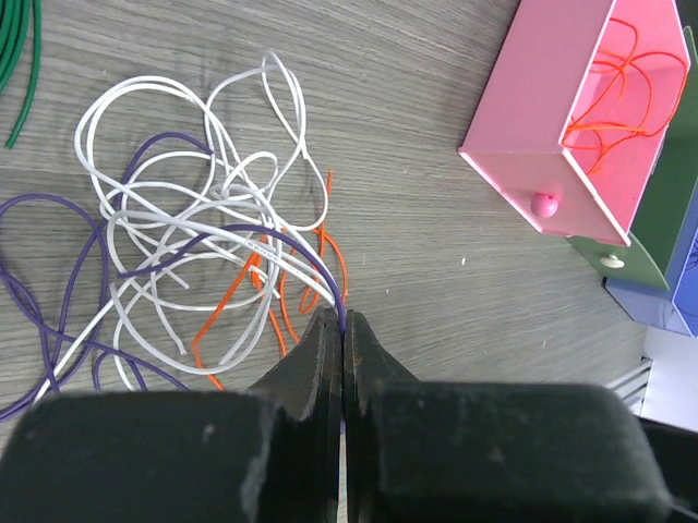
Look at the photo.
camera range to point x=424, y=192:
28.6 centimeters
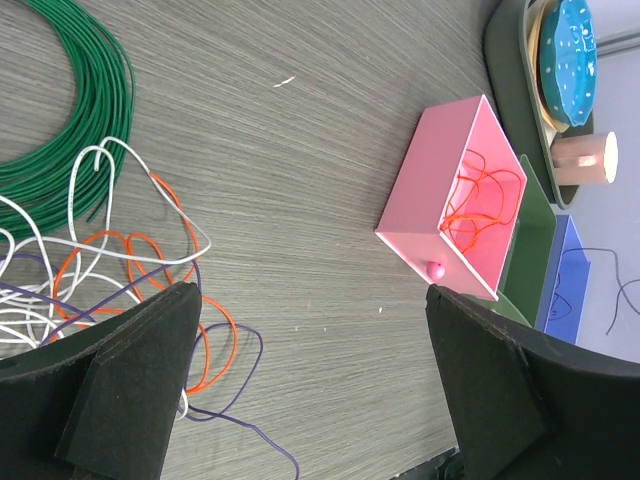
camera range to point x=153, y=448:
10.6 centimeters
